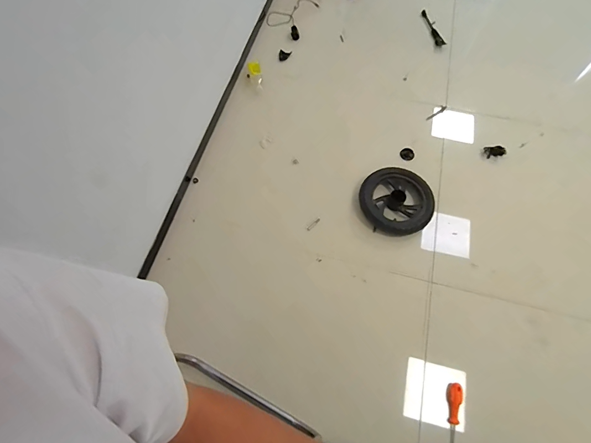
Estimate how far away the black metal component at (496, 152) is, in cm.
137.2
